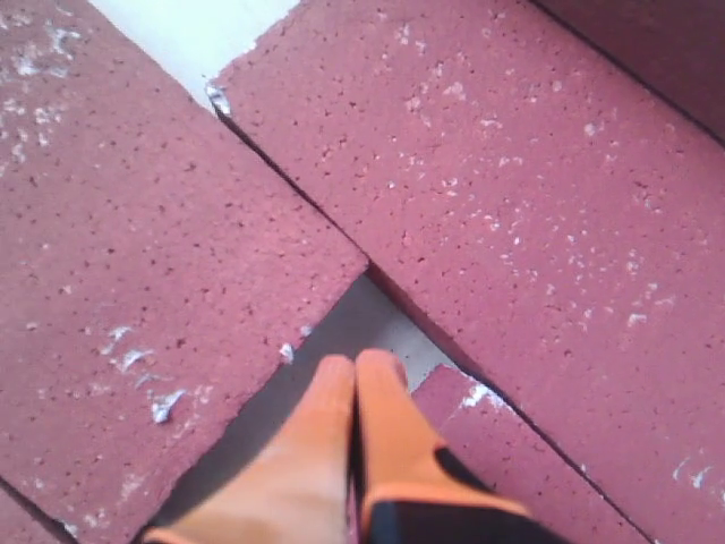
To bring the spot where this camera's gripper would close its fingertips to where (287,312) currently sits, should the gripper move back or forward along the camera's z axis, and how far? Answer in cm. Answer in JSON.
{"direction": "forward", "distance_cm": 5.1}

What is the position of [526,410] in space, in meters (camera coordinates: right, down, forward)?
(0.052, 0.052, 0.179)

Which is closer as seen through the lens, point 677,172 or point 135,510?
point 135,510

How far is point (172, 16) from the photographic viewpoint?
0.222 m

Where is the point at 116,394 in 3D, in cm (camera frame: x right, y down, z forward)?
(-7.0, 4.2, 16.2)

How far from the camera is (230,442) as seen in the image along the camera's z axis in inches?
8.30

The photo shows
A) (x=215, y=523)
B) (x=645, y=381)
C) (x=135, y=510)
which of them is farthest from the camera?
(x=645, y=381)

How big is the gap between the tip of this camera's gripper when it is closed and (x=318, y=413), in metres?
0.031

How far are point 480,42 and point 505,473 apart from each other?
0.139 metres

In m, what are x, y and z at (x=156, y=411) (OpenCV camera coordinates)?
(-0.059, 0.047, 0.163)

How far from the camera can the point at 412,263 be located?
0.178 meters

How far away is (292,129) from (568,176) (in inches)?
3.61

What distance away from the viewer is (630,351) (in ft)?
0.604

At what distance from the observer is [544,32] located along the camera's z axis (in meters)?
0.189

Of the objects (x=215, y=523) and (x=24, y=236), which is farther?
(x=24, y=236)

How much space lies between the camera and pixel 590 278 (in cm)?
18.5

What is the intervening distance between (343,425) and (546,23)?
0.520ft

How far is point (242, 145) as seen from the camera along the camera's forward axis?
17.3 centimetres

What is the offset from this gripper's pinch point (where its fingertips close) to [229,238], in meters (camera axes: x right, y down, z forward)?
(-0.040, -0.035, 0.050)

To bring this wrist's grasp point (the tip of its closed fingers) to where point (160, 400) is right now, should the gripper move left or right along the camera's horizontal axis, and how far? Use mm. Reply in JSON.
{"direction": "left", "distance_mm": 58}

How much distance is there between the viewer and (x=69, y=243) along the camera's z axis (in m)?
0.164

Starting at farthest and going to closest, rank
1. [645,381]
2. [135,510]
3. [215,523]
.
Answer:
[645,381] > [135,510] > [215,523]

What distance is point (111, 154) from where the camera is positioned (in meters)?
0.168

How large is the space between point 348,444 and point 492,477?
108 millimetres

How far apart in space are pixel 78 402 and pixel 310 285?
74 millimetres

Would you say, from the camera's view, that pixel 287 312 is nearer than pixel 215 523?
No

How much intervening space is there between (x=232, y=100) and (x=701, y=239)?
0.530 feet
